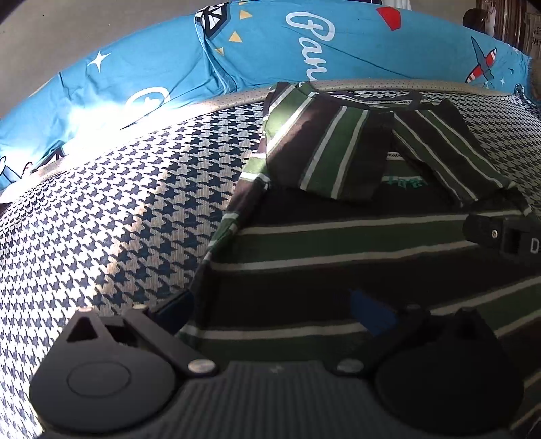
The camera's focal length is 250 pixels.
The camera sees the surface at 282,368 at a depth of 6.0 centimetres.
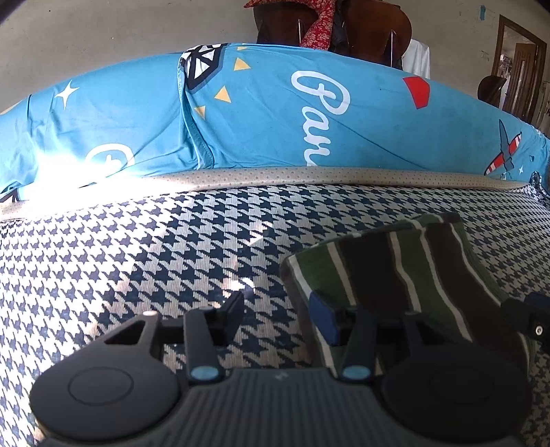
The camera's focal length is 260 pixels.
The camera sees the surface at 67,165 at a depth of 25.9 centimetres.
